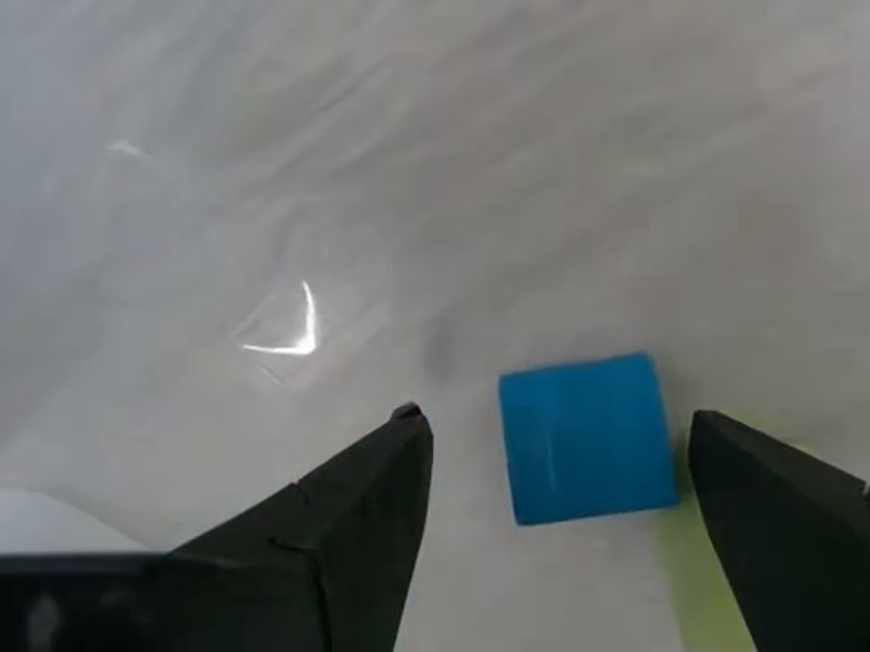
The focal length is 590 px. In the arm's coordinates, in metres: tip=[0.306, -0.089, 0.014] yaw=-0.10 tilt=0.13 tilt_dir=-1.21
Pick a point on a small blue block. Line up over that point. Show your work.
Small blue block: at (584, 419)
Spot straight below the gripper: (565, 433)
Error right in the image ~ 0.003 m
Error up in the image ~ 0.003 m
Image right, in the arm's axes = (cos(yaw), sin(yaw)) = (cos(-0.10), sin(-0.10)) = (0.995, -0.100)
Image up, in the arm's axes = (-sin(yaw), cos(yaw)) = (0.100, 0.995)
Move = error right * image right + error up * image up = 0.003 * (0.995, -0.100) + 0.003 * (0.100, 0.995) = (0.003, 0.003) m
Goal = tip + move = (0.306, -0.089) + (0.003, 0.003) = (0.309, -0.086) m
Length of the move = sqrt(0.003**2 + 0.003**2) = 0.004 m
Already lined up (within 0.02 m)? 0.004 < 0.02, so yes
